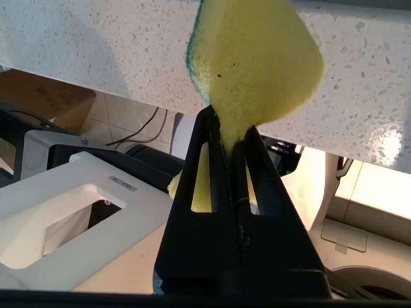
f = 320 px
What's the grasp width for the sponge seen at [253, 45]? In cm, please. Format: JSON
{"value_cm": 5.4}
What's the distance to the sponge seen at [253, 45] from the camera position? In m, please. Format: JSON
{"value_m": 0.127}
